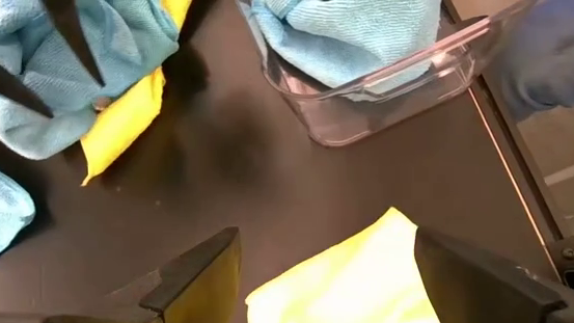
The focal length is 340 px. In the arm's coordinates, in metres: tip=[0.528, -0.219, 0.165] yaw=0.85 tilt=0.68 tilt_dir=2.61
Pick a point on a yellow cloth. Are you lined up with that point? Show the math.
Yellow cloth: pixel (348, 311)
Going straight down, the gripper lands at: (342, 277)
Gap right in the image ≈ 0.003 m
Gap up in the image ≈ -0.023 m
Image right, in the arm's axes = (cos(yaw), sin(yaw)) = (cos(0.85), sin(0.85)) = (0.660, 0.751)
Image up, in the arm's axes = (-sin(yaw), cos(yaw)) = (-0.751, 0.660)
Move = gap right × image right + gap up × image up = 0.003 × (0.660, 0.751) + (-0.023) × (-0.751, 0.660) = (0.019, -0.013) m
Goal = tip + move = (0.528, -0.219) + (0.019, -0.013) = (0.547, -0.232) m
Distance to move = √(0.019² + (-0.013)²) = 0.023 m
Lined up (within 0.02 m)? 0.023 ≥ 0.02, so no
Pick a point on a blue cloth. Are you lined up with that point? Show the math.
Blue cloth: pixel (26, 62)
Going straight down, the gripper lands at: (342, 277)
Gap right in the image ≈ -0.214 m
Gap up in the image ≈ 0.144 m
Image right, in the arm's axes = (cos(yaw), sin(yaw)) = (cos(0.85), sin(0.85)) = (0.660, 0.751)
Image up, in the arm's axes = (-sin(yaw), cos(yaw)) = (-0.751, 0.660)
Move = gap right × image right + gap up × image up = -0.214 × (0.660, 0.751) + 0.144 × (-0.751, 0.660) = (-0.249, -0.066) m
Goal = tip + move = (0.528, -0.219) + (-0.249, -0.066) = (0.279, -0.285) m
Distance to move = √((-0.249)² + (-0.066)²) = 0.258 m
Lined up (within 0.02 m)? 0.258 ≥ 0.02, so no
